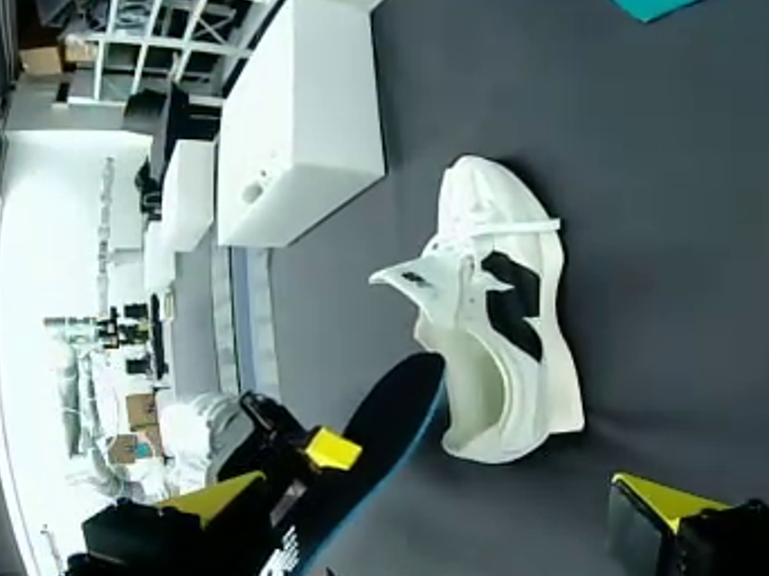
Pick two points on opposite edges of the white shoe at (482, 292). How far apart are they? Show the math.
Actual size ≈ 24.9 cm
Endpoints: (441, 195), (545, 437)
Size in pixels = √((545 - 441)² + (437 - 195)²) = 263 px
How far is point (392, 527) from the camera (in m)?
0.660
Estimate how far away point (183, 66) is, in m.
3.545
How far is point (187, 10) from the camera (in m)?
3.231
